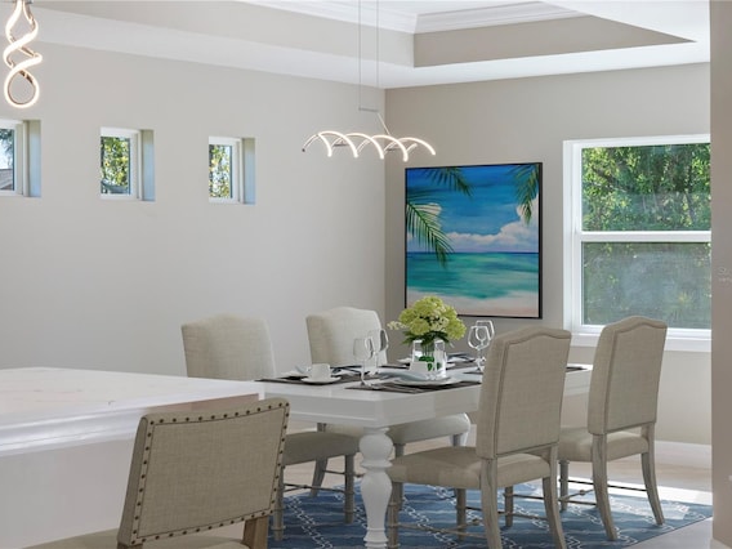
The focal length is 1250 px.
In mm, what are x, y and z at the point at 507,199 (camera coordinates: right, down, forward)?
(942, -503, 8377)

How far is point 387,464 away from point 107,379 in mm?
1559

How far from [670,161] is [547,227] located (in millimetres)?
909

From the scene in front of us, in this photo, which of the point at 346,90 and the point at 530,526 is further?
the point at 346,90

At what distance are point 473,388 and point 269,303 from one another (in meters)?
2.98

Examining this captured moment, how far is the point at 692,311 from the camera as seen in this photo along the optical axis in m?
7.83

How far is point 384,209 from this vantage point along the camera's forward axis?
9.01 meters

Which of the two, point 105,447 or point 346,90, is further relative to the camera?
point 346,90

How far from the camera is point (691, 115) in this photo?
7.68m

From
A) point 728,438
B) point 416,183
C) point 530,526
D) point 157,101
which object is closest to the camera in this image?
point 728,438

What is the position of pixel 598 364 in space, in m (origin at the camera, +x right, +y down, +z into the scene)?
(1.05, 0.40, 5.65)

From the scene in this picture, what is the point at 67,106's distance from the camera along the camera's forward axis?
685cm

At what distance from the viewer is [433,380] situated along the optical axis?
5441mm

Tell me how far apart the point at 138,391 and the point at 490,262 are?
519 cm

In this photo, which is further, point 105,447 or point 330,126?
point 330,126

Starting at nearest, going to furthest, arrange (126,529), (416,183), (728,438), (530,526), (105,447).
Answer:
(126,529), (105,447), (728,438), (530,526), (416,183)

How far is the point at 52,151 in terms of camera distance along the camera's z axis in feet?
22.3

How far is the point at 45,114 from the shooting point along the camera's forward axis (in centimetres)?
674

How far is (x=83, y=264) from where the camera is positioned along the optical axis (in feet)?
22.7

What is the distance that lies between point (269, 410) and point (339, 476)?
4.45 meters

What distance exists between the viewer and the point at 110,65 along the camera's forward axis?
7071 millimetres

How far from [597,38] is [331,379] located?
2980 millimetres

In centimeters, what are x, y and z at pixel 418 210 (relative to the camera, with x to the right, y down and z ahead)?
(37, -45, 878)
